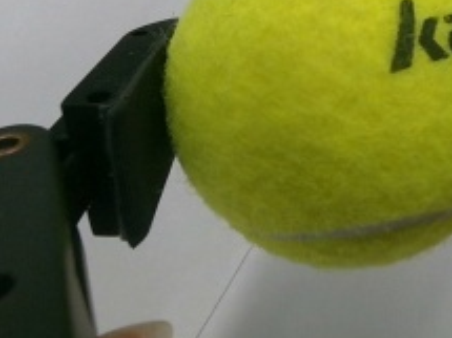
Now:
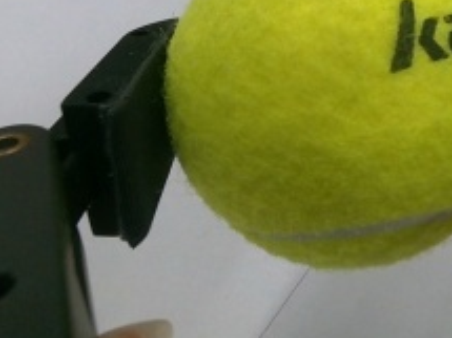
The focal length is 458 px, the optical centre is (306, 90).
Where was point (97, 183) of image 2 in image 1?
on the gripper
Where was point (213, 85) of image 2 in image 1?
moved
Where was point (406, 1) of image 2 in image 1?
moved
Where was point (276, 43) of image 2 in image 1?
moved
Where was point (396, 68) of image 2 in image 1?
moved
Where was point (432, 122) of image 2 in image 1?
moved
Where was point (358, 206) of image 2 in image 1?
moved
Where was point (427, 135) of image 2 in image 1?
moved
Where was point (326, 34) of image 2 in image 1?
moved
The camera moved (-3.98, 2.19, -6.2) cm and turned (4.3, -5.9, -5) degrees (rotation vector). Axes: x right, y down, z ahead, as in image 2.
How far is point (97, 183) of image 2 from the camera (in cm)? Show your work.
In image 1: it moves with the camera, so can't triangulate
Estimated depth ~ 7.8 cm
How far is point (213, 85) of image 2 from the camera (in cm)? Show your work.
In image 1: it moved, so can't triangulate
Estimated depth ~ 7.5 cm
